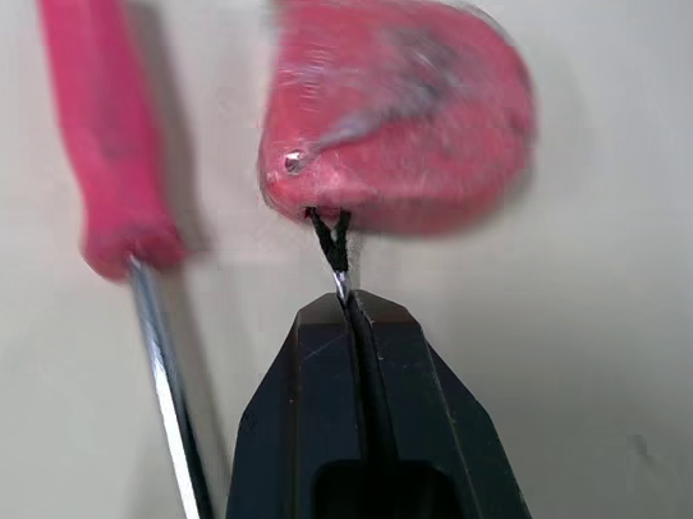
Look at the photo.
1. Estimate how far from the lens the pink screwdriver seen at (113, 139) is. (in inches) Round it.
around 4 in
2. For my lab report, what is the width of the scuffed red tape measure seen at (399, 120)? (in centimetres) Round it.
around 5 cm
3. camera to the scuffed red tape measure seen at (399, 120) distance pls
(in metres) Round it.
around 0.10 m
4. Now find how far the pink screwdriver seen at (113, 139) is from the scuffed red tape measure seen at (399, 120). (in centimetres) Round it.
around 6 cm
